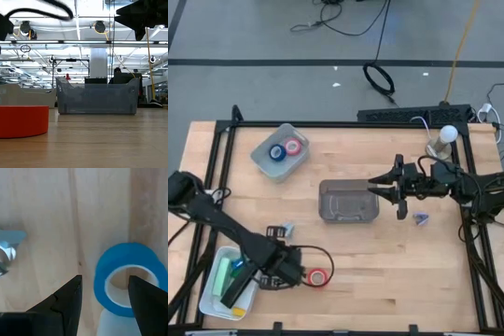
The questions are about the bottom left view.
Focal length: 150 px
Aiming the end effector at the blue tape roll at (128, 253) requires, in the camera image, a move up.
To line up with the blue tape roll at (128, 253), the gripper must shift right.
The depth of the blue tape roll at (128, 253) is 122 mm.
